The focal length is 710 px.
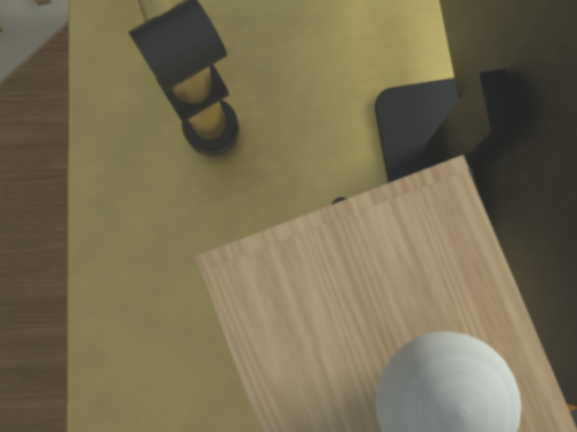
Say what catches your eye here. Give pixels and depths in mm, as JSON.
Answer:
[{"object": "monitor", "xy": [541, 141], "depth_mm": 576}, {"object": "ball", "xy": [448, 404], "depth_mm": 299}]

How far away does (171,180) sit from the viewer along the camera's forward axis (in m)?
0.90

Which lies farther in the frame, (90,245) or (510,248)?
(90,245)

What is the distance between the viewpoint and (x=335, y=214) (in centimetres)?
37.7

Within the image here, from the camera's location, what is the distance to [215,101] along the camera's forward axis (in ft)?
2.42

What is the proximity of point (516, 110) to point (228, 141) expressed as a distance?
0.37 metres

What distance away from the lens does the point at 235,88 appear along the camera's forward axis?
0.92 m

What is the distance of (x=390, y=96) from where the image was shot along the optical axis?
905 millimetres

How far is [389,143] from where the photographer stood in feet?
2.94

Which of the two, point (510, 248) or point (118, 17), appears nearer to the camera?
point (510, 248)

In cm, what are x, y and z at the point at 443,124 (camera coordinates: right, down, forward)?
(17.2, -10.2, 78.5)

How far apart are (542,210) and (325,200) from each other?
1.133ft

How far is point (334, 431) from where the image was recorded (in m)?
0.36

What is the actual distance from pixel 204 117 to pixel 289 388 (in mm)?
472

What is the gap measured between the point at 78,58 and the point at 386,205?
0.67 metres

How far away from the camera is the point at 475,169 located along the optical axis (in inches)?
30.68

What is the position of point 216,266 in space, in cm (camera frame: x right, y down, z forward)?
(-3.8, 2.6, 37.5)
